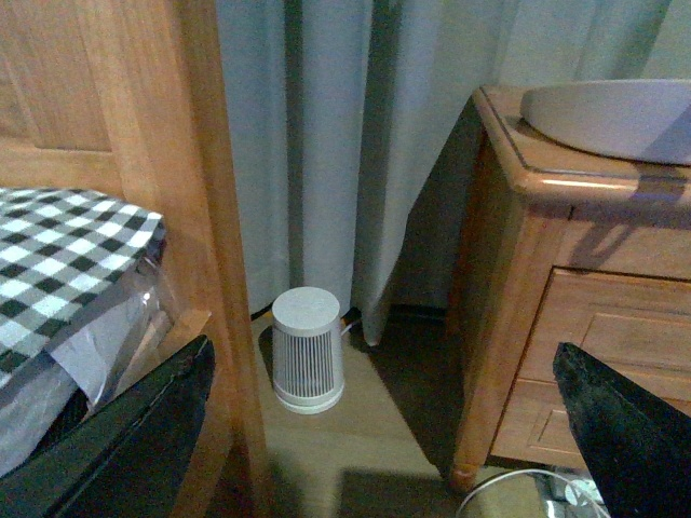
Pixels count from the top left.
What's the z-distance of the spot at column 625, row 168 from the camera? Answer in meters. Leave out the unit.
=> 0.346
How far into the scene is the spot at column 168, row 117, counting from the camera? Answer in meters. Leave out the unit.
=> 0.267
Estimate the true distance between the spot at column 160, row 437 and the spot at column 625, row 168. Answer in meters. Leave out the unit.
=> 0.390
